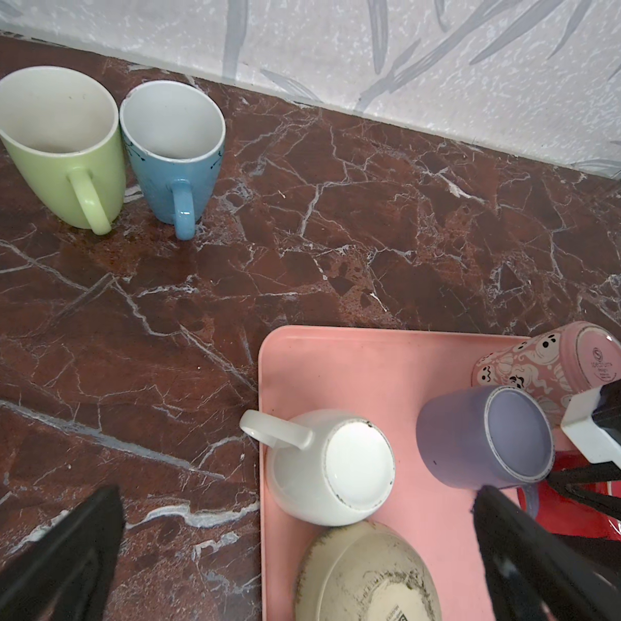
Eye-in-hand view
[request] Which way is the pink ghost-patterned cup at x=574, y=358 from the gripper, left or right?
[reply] Right.
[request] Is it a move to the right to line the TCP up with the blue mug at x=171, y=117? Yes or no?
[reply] no
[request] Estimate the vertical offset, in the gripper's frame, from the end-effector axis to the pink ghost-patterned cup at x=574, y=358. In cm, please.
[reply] It's 8.5cm down.
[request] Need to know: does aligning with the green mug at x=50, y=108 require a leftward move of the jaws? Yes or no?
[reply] yes
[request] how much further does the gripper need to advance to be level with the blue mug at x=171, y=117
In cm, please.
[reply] Approx. 29.7cm.
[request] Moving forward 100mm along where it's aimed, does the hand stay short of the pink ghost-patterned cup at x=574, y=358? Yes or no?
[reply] yes
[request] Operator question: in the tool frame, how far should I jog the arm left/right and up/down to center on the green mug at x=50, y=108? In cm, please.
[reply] It's 20.7cm left and 9.6cm up.
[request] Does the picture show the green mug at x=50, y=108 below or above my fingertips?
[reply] In the picture, the green mug at x=50, y=108 is above the fingertips.
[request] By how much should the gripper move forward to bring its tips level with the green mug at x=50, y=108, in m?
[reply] 0.263m more.
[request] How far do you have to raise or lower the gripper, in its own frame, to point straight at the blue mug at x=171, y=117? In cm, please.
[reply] Shift 9.0cm up.
